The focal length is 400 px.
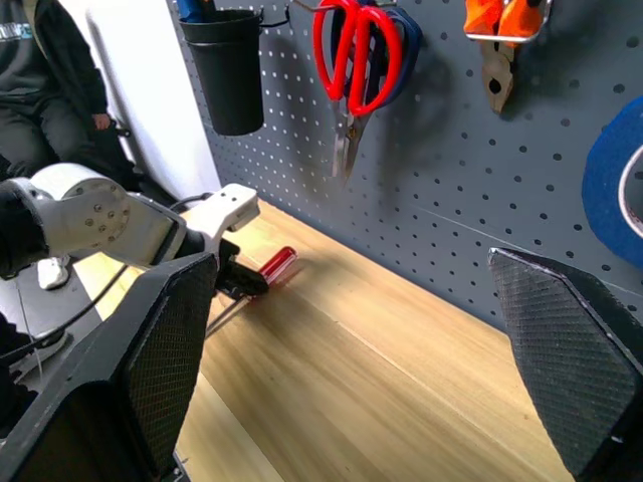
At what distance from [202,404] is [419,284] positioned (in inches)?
10.46

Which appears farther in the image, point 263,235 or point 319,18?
point 263,235

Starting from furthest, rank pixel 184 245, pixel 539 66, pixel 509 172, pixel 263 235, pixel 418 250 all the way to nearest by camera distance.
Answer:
pixel 263 235, pixel 418 250, pixel 184 245, pixel 509 172, pixel 539 66

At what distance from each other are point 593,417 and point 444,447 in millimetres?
276

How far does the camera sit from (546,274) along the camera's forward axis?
8.0 cm

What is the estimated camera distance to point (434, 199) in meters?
0.390

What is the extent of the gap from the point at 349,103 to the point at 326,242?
231 millimetres

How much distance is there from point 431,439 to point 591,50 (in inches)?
11.34

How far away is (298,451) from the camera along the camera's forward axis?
319 millimetres

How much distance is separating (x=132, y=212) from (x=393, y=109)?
0.809ft

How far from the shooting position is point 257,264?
52.6cm

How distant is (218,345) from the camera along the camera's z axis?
42.5 cm

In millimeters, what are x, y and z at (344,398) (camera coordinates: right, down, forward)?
(24, 140, 351)

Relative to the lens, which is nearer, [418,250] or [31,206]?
[31,206]

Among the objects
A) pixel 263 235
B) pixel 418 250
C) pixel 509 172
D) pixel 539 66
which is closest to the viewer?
pixel 539 66

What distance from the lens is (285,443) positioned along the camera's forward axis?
32.6cm

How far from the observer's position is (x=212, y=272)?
0.102 meters

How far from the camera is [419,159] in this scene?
0.376 meters

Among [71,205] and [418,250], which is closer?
[71,205]

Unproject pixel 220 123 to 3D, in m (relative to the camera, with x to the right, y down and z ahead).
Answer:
(-0.110, -0.134, 0.453)

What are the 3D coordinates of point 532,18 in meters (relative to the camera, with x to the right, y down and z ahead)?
(0.120, -0.122, 0.217)

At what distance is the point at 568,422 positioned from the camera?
73 mm

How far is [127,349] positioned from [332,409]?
1.034 ft
